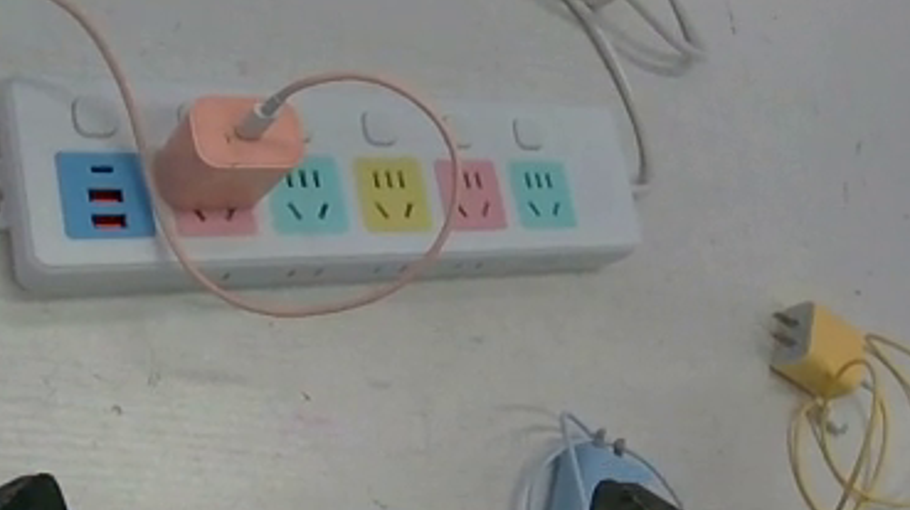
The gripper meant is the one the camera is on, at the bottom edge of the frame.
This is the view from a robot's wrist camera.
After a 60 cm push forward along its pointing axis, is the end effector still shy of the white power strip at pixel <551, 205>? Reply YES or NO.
NO
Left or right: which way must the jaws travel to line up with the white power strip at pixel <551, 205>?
right
